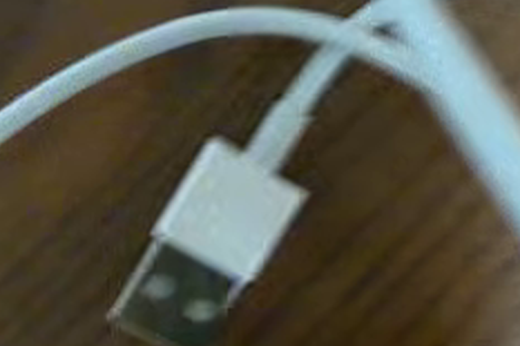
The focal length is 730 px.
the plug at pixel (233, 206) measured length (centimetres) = 2.7
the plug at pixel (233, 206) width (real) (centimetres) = 1.3
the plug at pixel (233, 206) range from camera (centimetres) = 9.0
